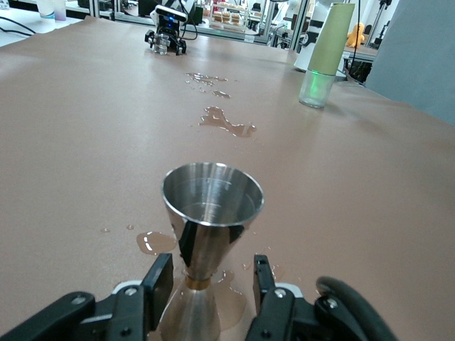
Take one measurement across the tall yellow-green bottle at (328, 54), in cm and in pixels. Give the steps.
Actual span ~ 6.7 cm
Edges: (313, 49), (340, 58)
Span in the image = sqrt((340 - 313)**2 + (58 - 49)**2) = 28 px
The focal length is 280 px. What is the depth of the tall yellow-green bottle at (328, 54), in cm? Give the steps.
Distance = focal length * actual span / span in the image = 280 * 6.7 / 28 = 67.0 cm
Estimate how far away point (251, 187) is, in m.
0.14
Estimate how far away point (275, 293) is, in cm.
11.5
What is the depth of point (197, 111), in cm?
54.4
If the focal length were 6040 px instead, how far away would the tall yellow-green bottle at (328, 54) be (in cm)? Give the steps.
Distance = focal length * actual span / span in the image = 6040 * 6.7 / 28 = 1445.3 cm
